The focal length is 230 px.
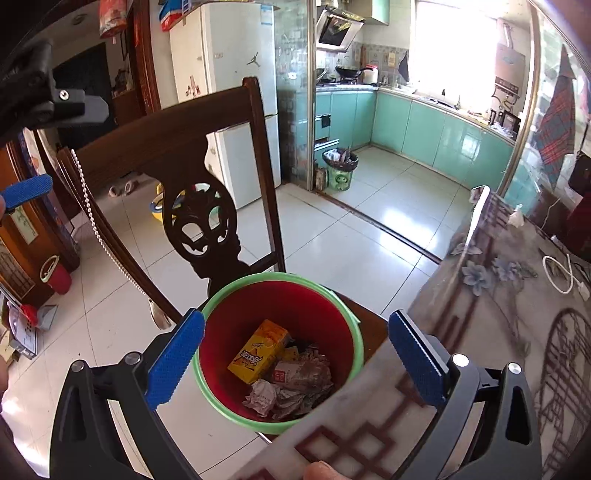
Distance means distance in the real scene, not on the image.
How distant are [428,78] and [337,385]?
314.9 cm

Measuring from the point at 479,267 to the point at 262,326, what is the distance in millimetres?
413

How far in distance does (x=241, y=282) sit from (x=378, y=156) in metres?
2.456

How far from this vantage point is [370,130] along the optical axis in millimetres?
2378

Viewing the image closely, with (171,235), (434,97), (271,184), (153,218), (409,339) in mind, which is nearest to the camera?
(409,339)

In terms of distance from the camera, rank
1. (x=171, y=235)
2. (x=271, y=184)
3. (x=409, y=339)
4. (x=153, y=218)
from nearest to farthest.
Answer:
1. (x=409, y=339)
2. (x=171, y=235)
3. (x=271, y=184)
4. (x=153, y=218)

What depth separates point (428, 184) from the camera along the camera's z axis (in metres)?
1.918

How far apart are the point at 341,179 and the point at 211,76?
120.3 cm

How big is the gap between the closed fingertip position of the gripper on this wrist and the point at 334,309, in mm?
228

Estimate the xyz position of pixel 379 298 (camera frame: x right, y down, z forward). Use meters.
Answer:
(0.427, 0.257, 1.099)

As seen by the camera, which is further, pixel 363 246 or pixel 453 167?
pixel 453 167

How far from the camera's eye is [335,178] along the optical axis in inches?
67.20

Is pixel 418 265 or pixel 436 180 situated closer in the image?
pixel 418 265

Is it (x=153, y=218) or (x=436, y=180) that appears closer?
(x=153, y=218)

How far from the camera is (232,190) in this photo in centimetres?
149.0

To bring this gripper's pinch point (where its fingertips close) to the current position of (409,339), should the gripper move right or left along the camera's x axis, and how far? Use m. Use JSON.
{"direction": "right", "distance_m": 0.049}

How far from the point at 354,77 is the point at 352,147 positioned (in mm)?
847

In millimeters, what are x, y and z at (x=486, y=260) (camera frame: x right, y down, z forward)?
(321, 19, 284)

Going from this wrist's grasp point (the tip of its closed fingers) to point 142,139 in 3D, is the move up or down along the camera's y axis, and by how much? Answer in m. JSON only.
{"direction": "up", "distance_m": 0.222}

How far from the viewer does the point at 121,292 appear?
1.116 m

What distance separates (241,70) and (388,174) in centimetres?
162.8

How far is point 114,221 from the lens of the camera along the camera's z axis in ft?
5.337

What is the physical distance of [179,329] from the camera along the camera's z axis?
0.290 feet

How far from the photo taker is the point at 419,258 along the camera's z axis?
127.1 centimetres

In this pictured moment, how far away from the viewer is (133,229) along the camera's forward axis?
1.528 metres

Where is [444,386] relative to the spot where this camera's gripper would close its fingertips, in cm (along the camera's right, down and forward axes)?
(5.2, 1.3, -7.2)

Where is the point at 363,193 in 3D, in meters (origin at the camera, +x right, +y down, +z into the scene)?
(0.545, -0.451, 1.760)
